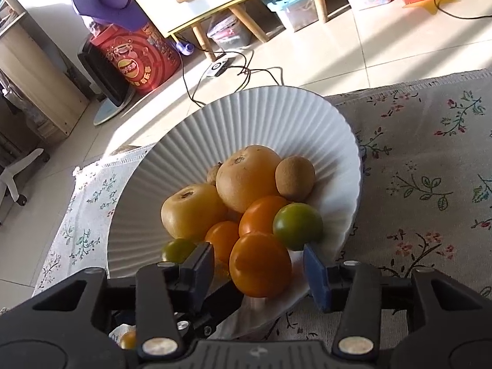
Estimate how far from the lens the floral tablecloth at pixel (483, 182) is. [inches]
Close to 6.8 inches.
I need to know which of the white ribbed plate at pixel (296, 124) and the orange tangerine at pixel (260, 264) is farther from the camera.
The white ribbed plate, I'd say.
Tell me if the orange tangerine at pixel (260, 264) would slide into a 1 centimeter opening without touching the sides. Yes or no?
No
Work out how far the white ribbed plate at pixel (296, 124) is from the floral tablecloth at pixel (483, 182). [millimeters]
About 139 millimeters, straight-line.
